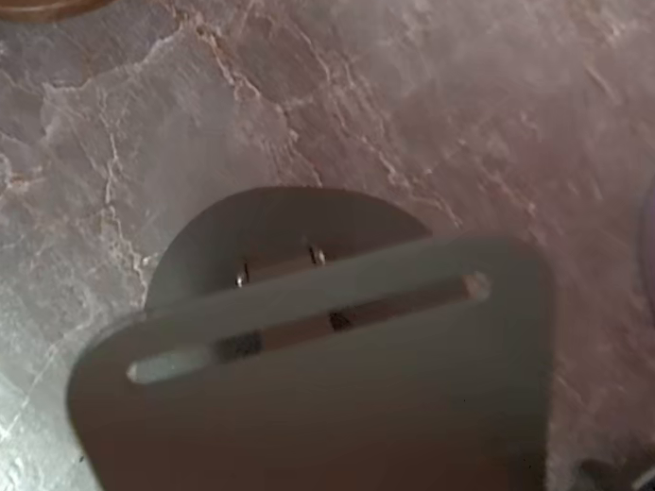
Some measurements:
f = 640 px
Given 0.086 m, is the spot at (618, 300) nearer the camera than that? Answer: No.
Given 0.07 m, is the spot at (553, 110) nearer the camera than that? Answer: No.
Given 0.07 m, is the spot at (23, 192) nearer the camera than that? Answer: No.
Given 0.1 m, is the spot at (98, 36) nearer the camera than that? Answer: No.
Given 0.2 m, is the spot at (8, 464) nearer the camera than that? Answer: Yes.
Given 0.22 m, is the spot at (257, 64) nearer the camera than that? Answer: Yes.
